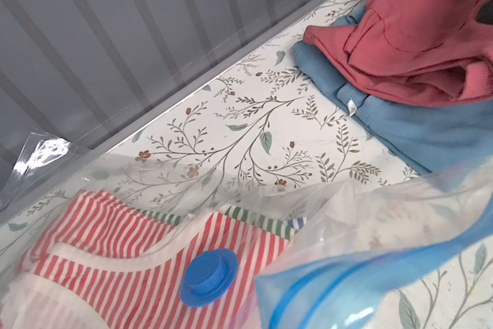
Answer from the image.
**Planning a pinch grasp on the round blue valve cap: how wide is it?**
3.8 cm.

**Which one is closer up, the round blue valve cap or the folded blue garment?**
The round blue valve cap.

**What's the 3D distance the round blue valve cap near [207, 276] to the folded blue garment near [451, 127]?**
26.5 cm.

